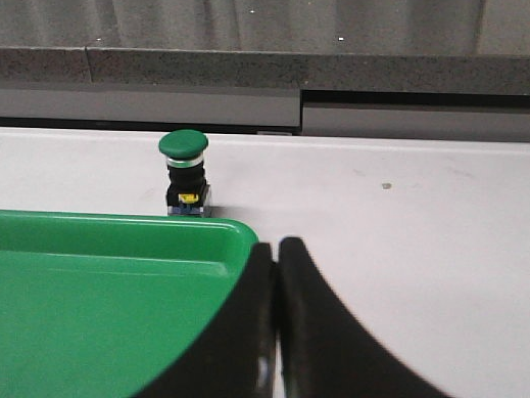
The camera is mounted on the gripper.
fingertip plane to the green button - 259 millimetres
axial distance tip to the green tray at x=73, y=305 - 182 millimetres
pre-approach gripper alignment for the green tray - Left: 139 millimetres and down: 153 millimetres
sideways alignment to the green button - Left: 75 millimetres
